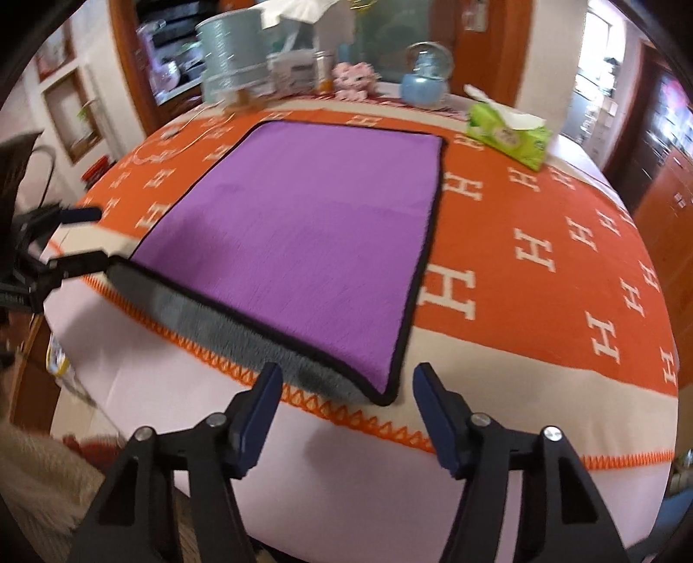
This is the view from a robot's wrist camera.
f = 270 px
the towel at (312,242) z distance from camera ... 21.3 cm
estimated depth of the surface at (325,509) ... 11.8 cm
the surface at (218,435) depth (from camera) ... 6.6 cm
